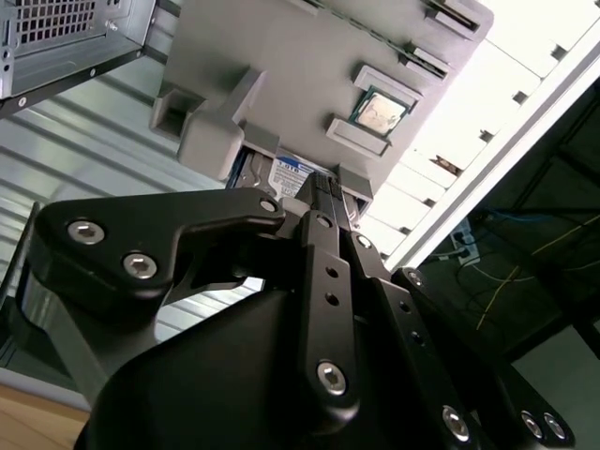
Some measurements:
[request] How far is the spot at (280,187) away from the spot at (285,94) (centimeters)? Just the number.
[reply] 8.9
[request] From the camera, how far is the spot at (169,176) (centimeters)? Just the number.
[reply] 36.9
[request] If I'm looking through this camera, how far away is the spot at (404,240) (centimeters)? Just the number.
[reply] 39.7
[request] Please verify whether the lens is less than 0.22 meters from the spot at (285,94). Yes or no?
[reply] No
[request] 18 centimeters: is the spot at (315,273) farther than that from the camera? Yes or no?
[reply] No
